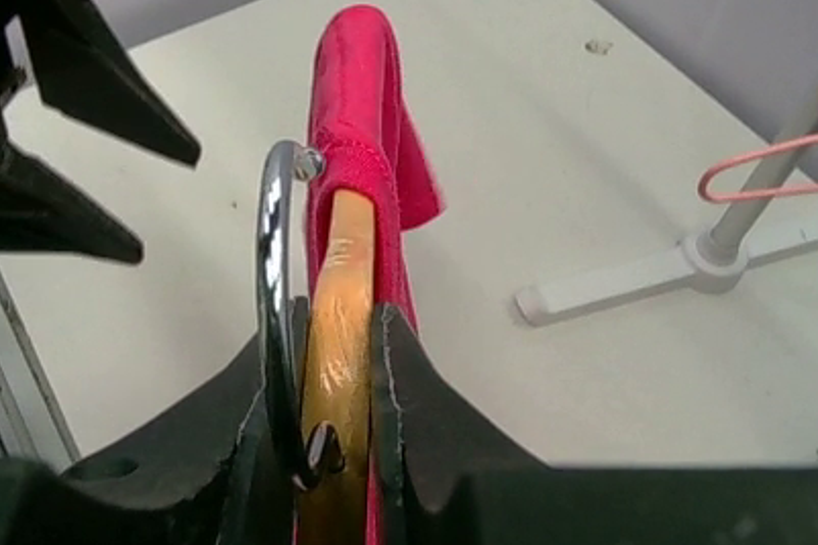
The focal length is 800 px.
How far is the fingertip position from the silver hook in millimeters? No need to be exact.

approximately 44 mm

